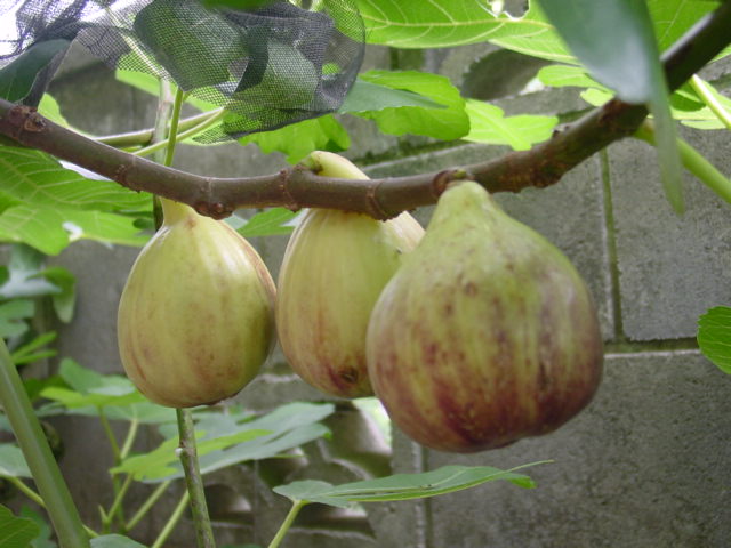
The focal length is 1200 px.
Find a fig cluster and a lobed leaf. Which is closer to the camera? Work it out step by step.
Fig cluster: at (375, 316), depth ≈ 32.2 cm
Lobed leaf: at (402, 484), depth ≈ 51.8 cm
Depths: 32.2 < 51.8
Closer: fig cluster
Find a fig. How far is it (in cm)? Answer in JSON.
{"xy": [483, 332], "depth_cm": 30.4}
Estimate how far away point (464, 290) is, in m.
0.306
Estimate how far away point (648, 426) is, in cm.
77.4
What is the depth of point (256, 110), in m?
0.440
